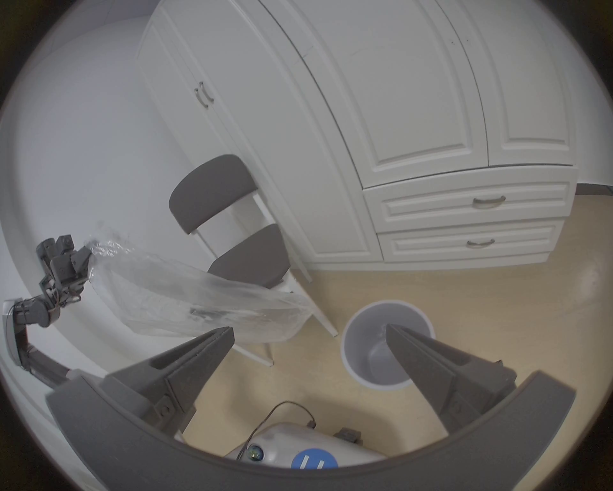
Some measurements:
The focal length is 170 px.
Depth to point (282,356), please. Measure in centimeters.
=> Point (282,356) has a depth from the camera of 66.8 cm.
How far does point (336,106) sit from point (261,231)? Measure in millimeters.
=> Measured point to point, point (261,231) and point (336,106) are 526 mm apart.
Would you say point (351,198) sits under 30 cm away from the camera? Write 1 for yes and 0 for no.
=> 0
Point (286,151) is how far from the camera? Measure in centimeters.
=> In camera coordinates, point (286,151) has a depth of 53.3 cm.
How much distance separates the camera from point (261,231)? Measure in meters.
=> Point (261,231) is at a depth of 0.683 m.
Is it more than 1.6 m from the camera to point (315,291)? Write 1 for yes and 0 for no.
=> 0
